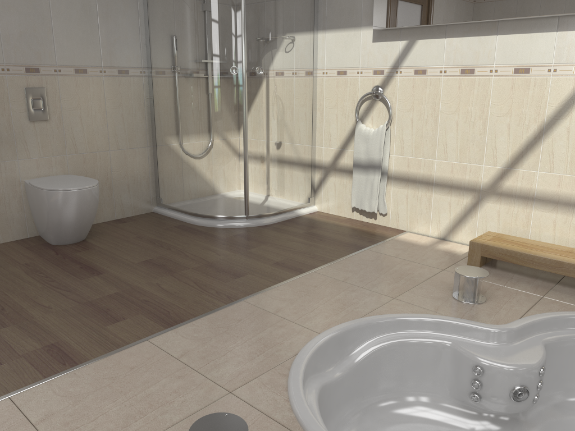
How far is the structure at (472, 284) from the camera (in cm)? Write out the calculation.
Edge pixels: (470, 265), (470, 303)
Actual span ≈ 17.7 cm
Span in the image = 303 - 265 = 38 px
Focal length ≈ 500 px
Depth = focal length * actual span / span in the image = 500 * 17.7 / 38 = 232.9 cm
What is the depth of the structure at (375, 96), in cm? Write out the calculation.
Edge pixels: (376, 85), (387, 129)
Actual span ≈ 30.3 cm
Span in the image = sqrt((387 - 376)^2 + (129 - 85)^2) = 45 px
Depth = focal length * actual span / span in the image = 500 * 30.3 / 45 = 336.7 cm
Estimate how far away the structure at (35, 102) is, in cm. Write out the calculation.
Edge pixels: (35, 87), (38, 120)
Actual span ≈ 20.7 cm
Span in the image = sqrt((38 - 35)^2 + (120 - 87)^2) = 33 px
Depth = focal length * actual span / span in the image = 500 * 20.7 / 33 = 313.6 cm
